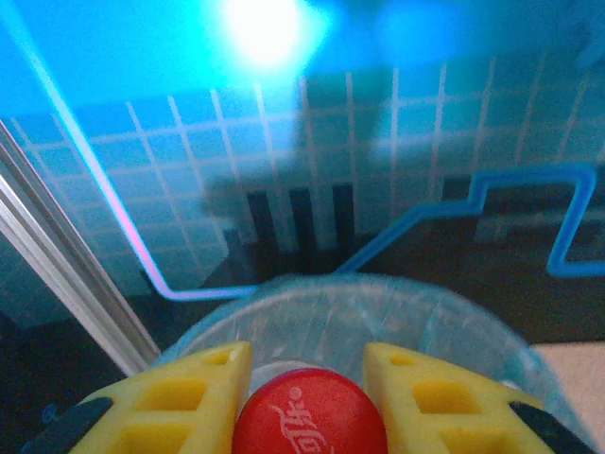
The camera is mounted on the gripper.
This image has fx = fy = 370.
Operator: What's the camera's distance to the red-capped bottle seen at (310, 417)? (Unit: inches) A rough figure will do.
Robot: 3 inches
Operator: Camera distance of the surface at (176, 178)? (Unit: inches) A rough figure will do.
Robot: 14 inches
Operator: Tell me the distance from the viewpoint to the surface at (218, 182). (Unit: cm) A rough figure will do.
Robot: 36 centimetres
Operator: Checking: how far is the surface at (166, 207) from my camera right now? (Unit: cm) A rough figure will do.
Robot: 38 centimetres
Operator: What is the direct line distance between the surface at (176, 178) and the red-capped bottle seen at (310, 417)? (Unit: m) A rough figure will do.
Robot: 0.33 metres
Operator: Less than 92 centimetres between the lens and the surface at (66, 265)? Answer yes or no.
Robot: Yes
